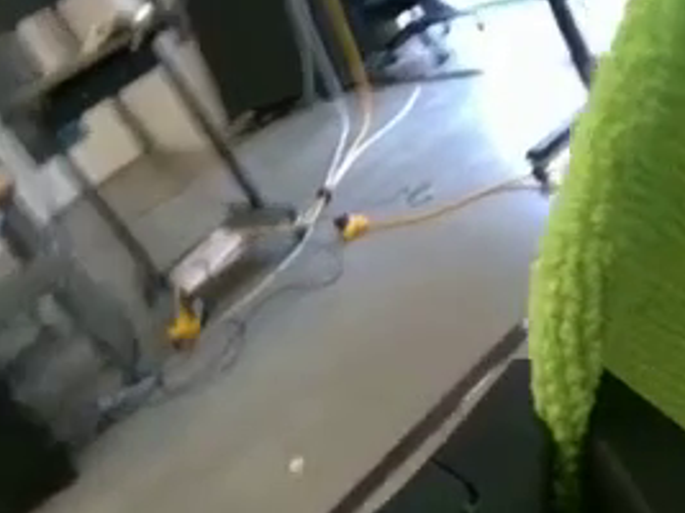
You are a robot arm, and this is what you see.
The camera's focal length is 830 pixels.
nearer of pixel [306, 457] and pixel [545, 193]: pixel [306, 457]
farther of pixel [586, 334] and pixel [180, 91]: pixel [180, 91]
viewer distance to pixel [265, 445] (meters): 2.23
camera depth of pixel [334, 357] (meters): 2.42
